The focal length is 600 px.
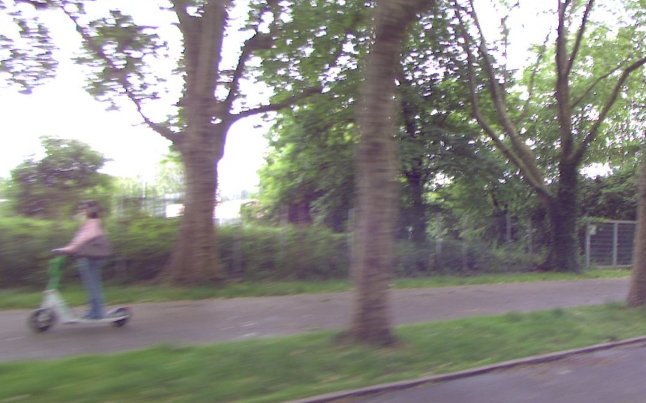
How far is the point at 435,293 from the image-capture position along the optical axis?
46.1ft

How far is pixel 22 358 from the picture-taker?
704 centimetres

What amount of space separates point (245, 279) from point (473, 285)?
6.08 meters

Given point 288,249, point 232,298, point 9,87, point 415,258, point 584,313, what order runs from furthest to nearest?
point 9,87 > point 415,258 > point 288,249 > point 232,298 > point 584,313

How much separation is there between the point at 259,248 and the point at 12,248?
5.92m

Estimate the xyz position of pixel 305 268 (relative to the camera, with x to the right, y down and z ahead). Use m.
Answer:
(-0.44, 1.83, 16.84)

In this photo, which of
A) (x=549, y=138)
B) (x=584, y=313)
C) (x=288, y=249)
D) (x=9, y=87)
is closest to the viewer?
(x=584, y=313)

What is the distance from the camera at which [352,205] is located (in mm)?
25638

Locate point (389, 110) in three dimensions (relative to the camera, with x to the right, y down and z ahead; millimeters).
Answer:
(886, -1137, 7791)

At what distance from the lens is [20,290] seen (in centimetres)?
1306

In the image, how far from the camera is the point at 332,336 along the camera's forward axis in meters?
8.01

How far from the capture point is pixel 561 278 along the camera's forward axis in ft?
61.1

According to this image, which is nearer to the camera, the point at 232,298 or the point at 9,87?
the point at 232,298

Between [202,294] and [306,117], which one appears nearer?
[202,294]

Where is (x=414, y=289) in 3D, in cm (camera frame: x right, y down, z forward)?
(225, 209, 1441)

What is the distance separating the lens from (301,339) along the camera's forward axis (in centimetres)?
835

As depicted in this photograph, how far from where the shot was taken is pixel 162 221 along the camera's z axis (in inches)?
579

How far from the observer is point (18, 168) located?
22.3m

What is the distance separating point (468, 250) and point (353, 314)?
14.6m

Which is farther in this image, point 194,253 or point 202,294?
point 194,253

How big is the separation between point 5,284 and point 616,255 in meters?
22.6

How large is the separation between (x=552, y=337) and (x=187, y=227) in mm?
8409

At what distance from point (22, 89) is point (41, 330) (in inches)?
470
